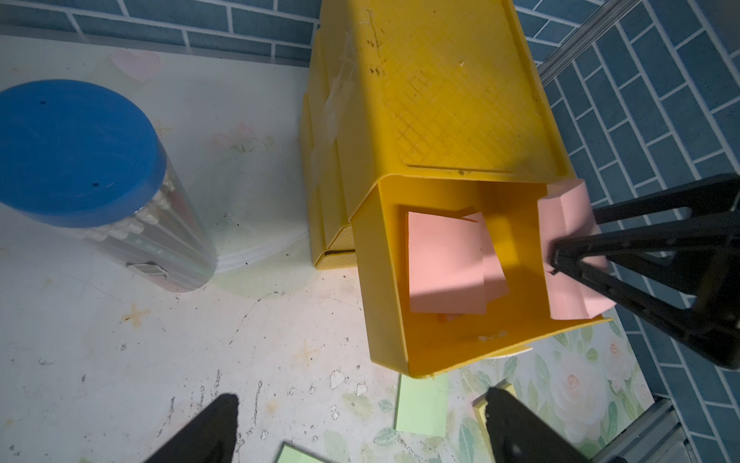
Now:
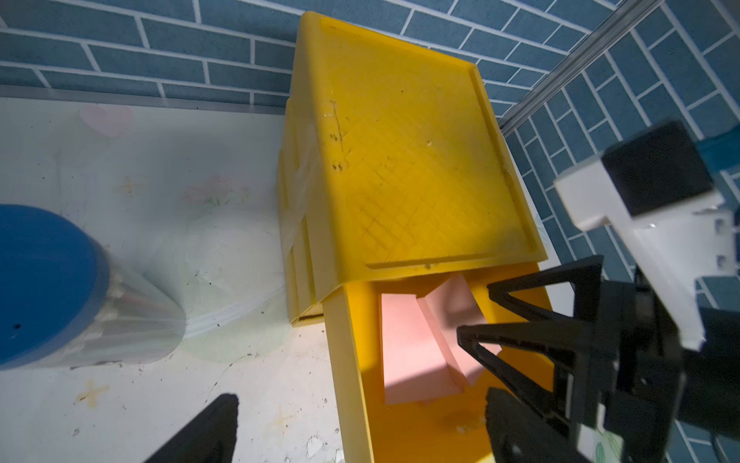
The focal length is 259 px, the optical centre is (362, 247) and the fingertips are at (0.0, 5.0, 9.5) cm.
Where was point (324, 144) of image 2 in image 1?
[361, 50]
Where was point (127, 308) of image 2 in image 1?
[177, 207]
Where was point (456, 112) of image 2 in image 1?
[488, 38]
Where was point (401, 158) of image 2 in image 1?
[433, 74]
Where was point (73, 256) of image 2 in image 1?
[137, 134]
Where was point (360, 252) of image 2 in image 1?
[397, 151]
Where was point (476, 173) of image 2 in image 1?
[507, 97]
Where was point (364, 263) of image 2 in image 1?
[401, 161]
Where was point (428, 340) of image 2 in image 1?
[453, 260]
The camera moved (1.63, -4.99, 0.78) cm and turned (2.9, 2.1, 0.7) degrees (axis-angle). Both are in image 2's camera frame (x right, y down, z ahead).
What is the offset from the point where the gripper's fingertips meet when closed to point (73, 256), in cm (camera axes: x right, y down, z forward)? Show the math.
In image 1: (137, 134)
Lens distortion: small
Corrected for the turn = (137, 134) rotated by (-2.9, -2.1, -0.7) degrees = (123, 149)
Parallax in y = 149 − 256 = -107 px
Pixels from centre = 149 − 247 = -98 px
Depth = (focal length × move down − pixels from centre × move ahead) ÷ parallax = (259 × (-4.99) − (-98) × 0.78) ÷ (-107) = (-1292.41 − (-76.44)) ÷ (-107) = -1215.97 ÷ (-107) = 11.4 cm
Right of the camera = (x − centre x) × depth ÷ focal length = (73 − 362) × 11.4 ÷ 259 = -12.7 cm
Down from the camera = (y − centre y) × depth ÷ focal length = (256 − 247) × 11.4 ÷ 259 = 0.4 cm
From the fingertips = (right, down, depth) − fingertips = (-12.7, 0.4, 11.4) − (0.0, 5.0, 9.5) = (-12.7, -4.6, 1.9) cm
Between the fingers? no
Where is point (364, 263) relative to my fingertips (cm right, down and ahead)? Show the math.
In image 1: (401, 161)
Lens distortion: small, but non-square pixels can throw off triangulation
Depth ≈ 15.3 cm
Right of the camera = (x − centre x) × depth ÷ focal length = (364 − 362) × 15.3 ÷ 259 = 0.1 cm
Down from the camera = (y − centre y) × depth ÷ focal length = (263 − 247) × 15.3 ÷ 259 = 0.9 cm
From the fingertips = (right, down, depth) − fingertips = (0.1, 0.9, 15.3) − (0.0, 5.0, 9.5) = (0.1, -4.1, 5.8) cm
Between the fingers? no
